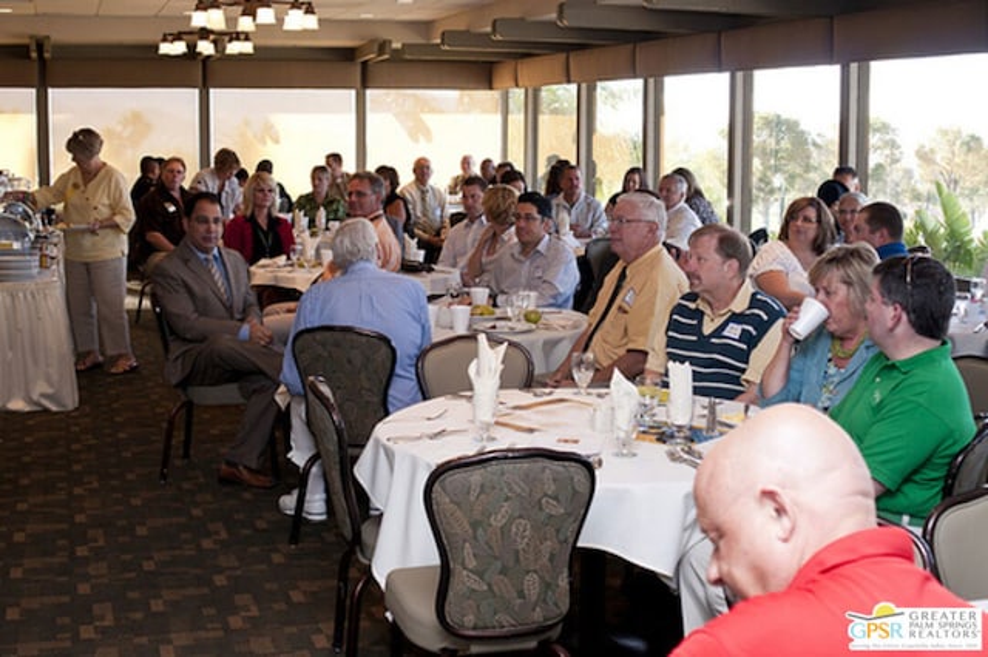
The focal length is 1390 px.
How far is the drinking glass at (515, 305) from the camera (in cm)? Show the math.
Edges: (517, 292), (517, 323)
True span ≈ 16.2 cm
Span in the image = 323 - 292 = 31 px
Distance from the camera = focal length * true span / span in the image = 1390 * 16.2 / 31 = 726.4 cm
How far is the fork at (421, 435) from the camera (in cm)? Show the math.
Edges: (387, 441), (449, 432)
True span ≈ 19.8 cm
Span in the image = sqrt((449 - 387)^2 + (441 - 432)^2) = 63 px
Distance from the camera = focal length * true span / span in the image = 1390 * 19.8 / 63 = 436.9 cm
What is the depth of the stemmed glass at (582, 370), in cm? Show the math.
Edges: (582, 352), (584, 393)
True span ≈ 14.5 cm
Span in the image = sqrt((584 - 582)^2 + (393 - 352)^2) = 41 px
Distance from the camera = focal length * true span / span in the image = 1390 * 14.5 / 41 = 491.6 cm
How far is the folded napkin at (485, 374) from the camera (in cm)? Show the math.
Edges: (489, 340), (475, 422)
True span ≈ 25.6 cm
Span in the image = sqrt((489 - 475)^2 + (422 - 340)^2) = 83 px
Distance from the camera = focal length * true span / span in the image = 1390 * 25.6 / 83 = 428.7 cm
